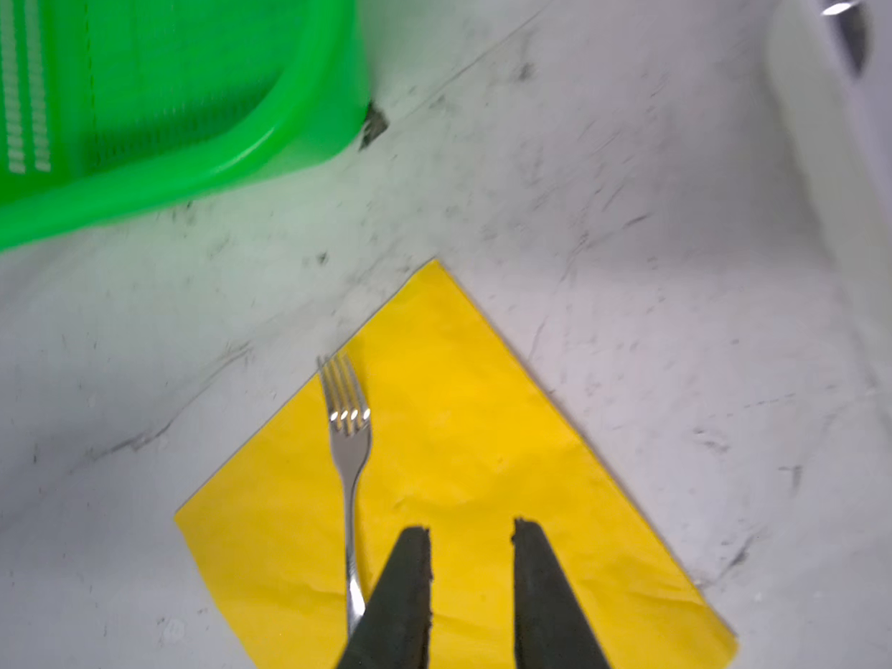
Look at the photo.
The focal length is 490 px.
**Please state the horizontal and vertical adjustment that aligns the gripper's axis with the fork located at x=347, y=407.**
Move 57 mm left and 79 mm down.

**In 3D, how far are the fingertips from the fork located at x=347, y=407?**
162 mm, roughly.

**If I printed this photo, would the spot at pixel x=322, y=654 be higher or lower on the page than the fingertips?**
In the photo, the spot at pixel x=322, y=654 appears lower than the fingertips.

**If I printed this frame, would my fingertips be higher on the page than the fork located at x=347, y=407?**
No.

